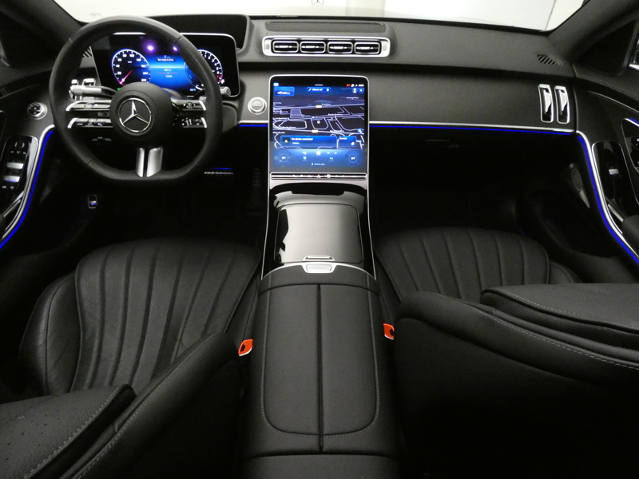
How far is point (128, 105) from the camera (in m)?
0.77
